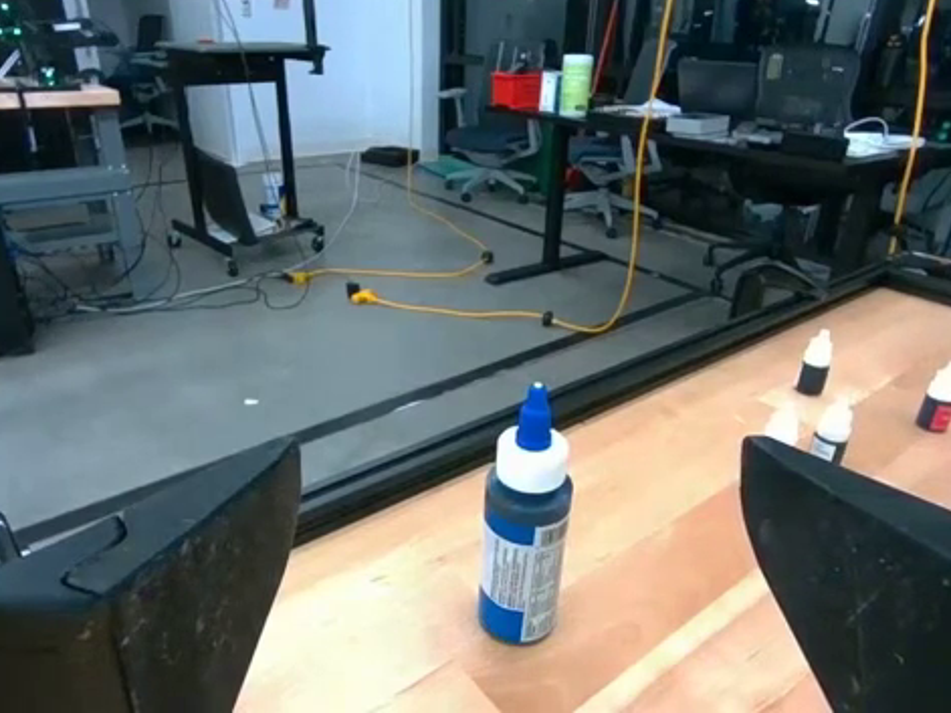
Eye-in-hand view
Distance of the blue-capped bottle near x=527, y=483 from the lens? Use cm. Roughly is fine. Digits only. 24
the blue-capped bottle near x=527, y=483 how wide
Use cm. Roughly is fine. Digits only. 3
